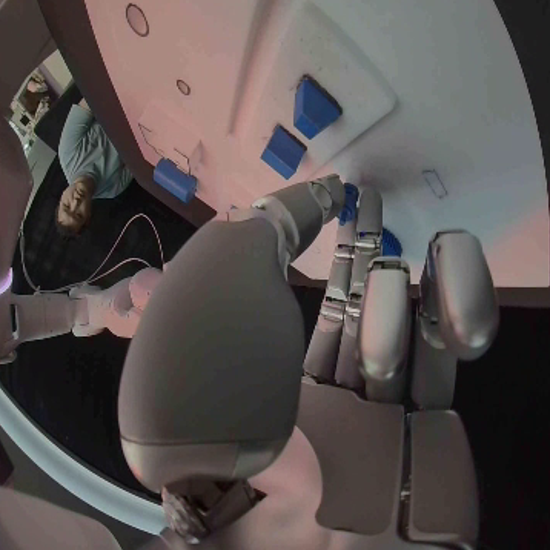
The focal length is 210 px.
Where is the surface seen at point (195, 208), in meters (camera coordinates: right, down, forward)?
(-0.178, -0.118, 0.441)

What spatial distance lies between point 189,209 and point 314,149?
1.420 feet

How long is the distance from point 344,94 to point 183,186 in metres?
0.24

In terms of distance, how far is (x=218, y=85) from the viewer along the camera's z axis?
4.04 inches

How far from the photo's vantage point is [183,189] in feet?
0.85

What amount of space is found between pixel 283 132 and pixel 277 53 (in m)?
0.04

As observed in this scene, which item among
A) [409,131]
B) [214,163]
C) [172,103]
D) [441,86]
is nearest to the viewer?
[441,86]

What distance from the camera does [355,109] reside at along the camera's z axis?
0.256 ft

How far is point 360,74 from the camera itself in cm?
6.5

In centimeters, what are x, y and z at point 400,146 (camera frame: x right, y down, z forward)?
(6.5, -5.4, 8.8)

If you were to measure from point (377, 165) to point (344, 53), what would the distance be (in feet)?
0.20

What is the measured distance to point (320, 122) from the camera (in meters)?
0.08

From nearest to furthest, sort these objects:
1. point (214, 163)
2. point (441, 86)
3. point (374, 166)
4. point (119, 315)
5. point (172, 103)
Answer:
point (441, 86) < point (374, 166) < point (172, 103) < point (214, 163) < point (119, 315)

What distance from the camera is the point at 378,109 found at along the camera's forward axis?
7.2 centimetres

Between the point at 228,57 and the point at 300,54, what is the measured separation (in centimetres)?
4.1

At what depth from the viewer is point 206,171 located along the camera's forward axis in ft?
0.77

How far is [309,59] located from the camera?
6.9 cm

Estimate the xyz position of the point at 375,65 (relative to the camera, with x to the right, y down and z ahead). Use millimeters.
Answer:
(40, -69, 62)

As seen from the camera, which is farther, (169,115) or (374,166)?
(169,115)

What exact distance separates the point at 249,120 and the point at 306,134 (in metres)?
0.07

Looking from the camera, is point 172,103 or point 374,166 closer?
point 374,166

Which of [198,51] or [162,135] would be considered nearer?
[198,51]

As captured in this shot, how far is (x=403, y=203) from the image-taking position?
11.9cm
